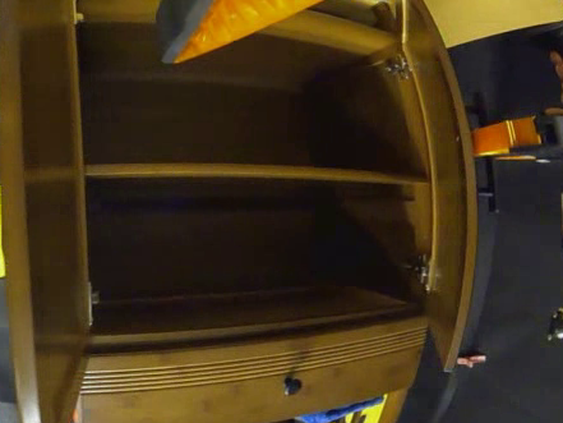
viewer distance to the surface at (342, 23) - 62.1 centimetres
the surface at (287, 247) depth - 87.7 centimetres
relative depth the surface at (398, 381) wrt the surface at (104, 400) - 24.3 centimetres
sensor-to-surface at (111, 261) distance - 71.1 centimetres
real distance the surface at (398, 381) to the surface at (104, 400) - 50.7 centimetres
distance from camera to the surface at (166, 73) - 79.9 centimetres
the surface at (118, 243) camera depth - 71.7 centimetres
